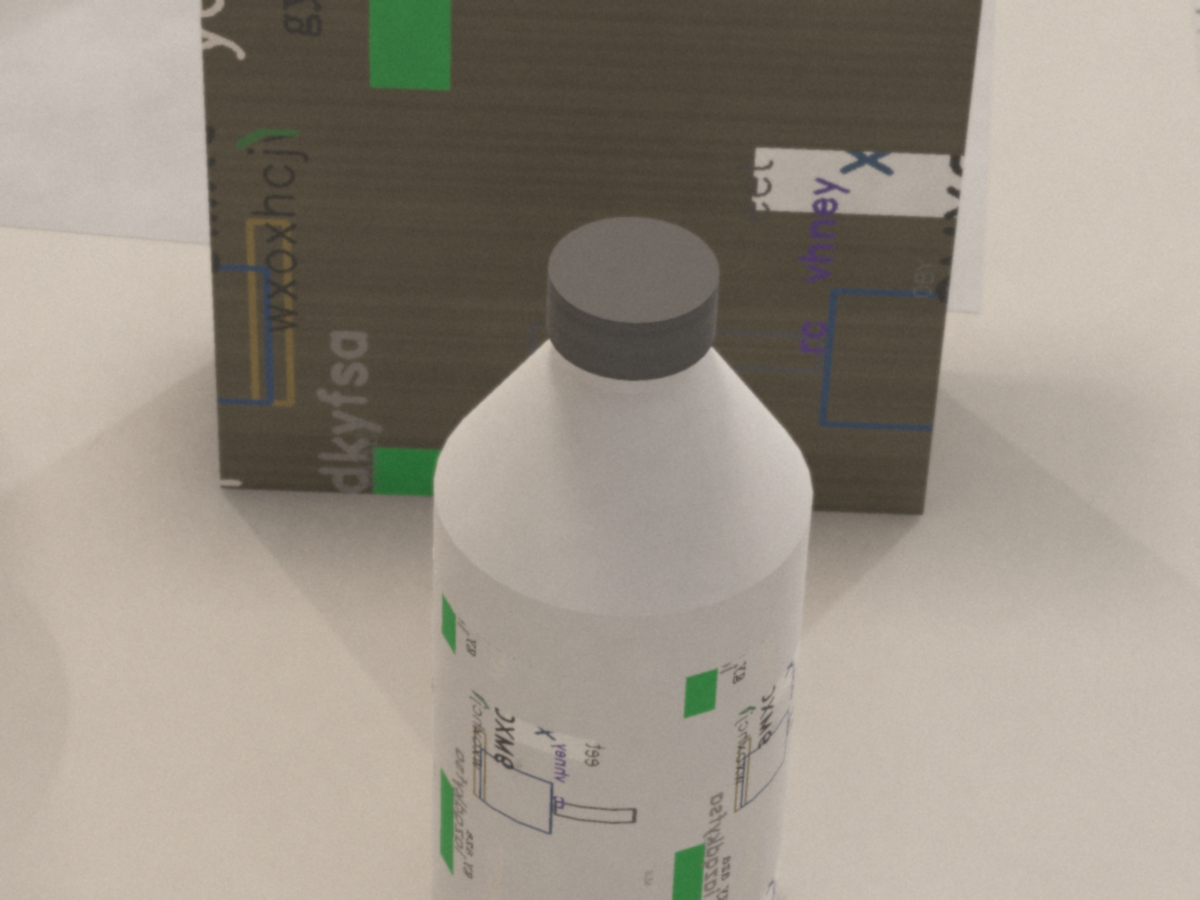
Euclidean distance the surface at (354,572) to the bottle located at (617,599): 19 cm
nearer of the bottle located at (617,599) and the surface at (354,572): the bottle located at (617,599)
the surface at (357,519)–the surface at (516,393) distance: 19 cm
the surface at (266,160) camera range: 82 cm
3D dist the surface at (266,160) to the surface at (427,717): 12 cm
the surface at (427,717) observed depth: 83 cm
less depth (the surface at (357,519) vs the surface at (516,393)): the surface at (516,393)
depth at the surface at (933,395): 86 cm
